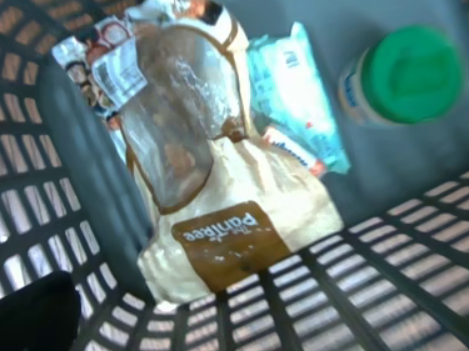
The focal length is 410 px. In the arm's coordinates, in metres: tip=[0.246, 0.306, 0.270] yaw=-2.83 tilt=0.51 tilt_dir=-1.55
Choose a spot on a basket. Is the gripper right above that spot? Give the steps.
Basket: at (9, 205)
Spot straight below the gripper: (233, 209)
Offset right in the picture: about -0.128 m
Offset up in the picture: about 0.005 m
Picture right, in the arm's axes = (cos(yaw), sin(yaw)) = (cos(-2.83), sin(-2.83)) = (-0.952, -0.307)
Picture up, in the arm's axes = (-sin(yaw), cos(yaw)) = (0.307, -0.952)
Move = offset right * picture right + offset up * picture up = -0.128 * (-0.952, -0.307) + 0.005 * (0.307, -0.952) = (0.123, 0.035) m
New position = tip + move = (0.246, 0.306) + (0.123, 0.035) = (0.369, 0.341) m
Length of the move = sqrt(0.123^2 + 0.035^2) = 0.128 m
Lined up (within 0.02 m)? 0.128 >= 0.02, so no
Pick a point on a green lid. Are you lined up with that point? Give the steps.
Green lid: at (413, 70)
Spot straight below the gripper: (233, 209)
Offset right in the picture: about 0.119 m
Offset up in the picture: about 0.095 m
Picture right, in the arm's axes = (cos(yaw), sin(yaw)) = (cos(-2.83), sin(-2.83)) = (-0.952, -0.307)
Picture up, in the arm's axes = (-sin(yaw), cos(yaw)) = (0.307, -0.952)
Move = offset right * picture right + offset up * picture up = 0.119 * (-0.952, -0.307) + 0.095 * (0.307, -0.952) = (-0.084, -0.127) m
New position = tip + move = (0.246, 0.306) + (-0.084, -0.127) = (0.162, 0.179) m
Length of the move = sqrt((-0.084)^2 + (-0.127)^2) = 0.152 m
Lined up (within 0.02 m)? 0.152 >= 0.02, so no
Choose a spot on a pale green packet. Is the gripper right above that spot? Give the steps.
Pale green packet: at (288, 94)
Spot straight below the gripper: (233, 209)
Offset right in the picture: about 0.044 m
Offset up in the picture: about 0.086 m
Picture right, in the arm's axes = (cos(yaw), sin(yaw)) = (cos(-2.83), sin(-2.83)) = (-0.952, -0.307)
Picture up, in the arm's axes = (-sin(yaw), cos(yaw)) = (0.307, -0.952)
Move = offset right * picture right + offset up * picture up = 0.044 * (-0.952, -0.307) + 0.086 * (0.307, -0.952) = (-0.015, -0.095) m
New position = tip + move = (0.246, 0.306) + (-0.015, -0.095) = (0.231, 0.211) m
Length of the move = sqrt((-0.015)^2 + (-0.095)^2) = 0.096 m
Lined up (within 0.02 m)? 0.096 >= 0.02, so no
